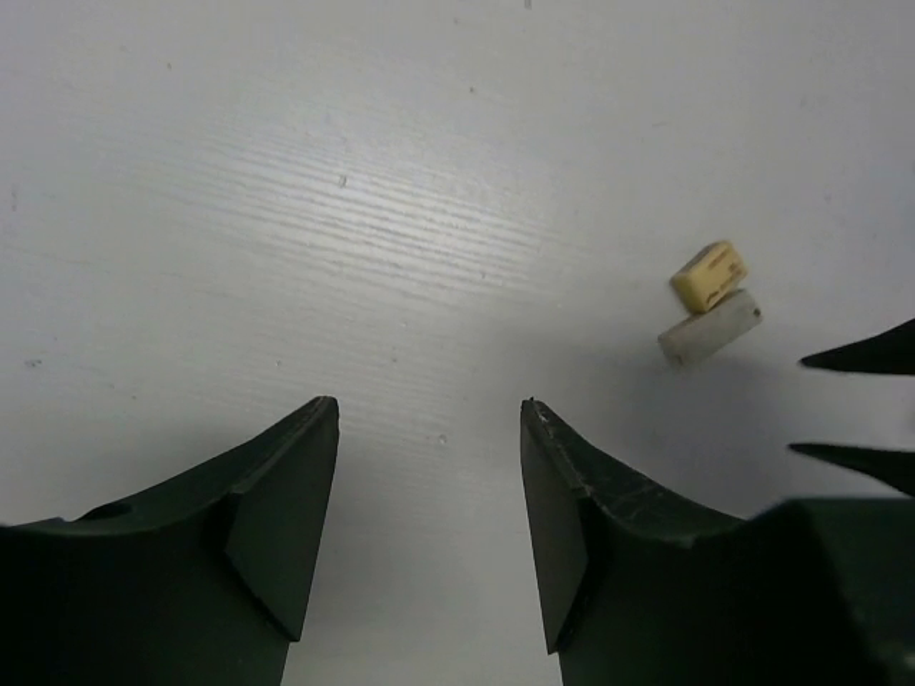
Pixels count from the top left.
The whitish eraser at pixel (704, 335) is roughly 20 millimeters across.
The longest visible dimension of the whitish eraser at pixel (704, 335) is 55 millimeters.
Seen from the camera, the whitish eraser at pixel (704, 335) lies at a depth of 282 millimeters.
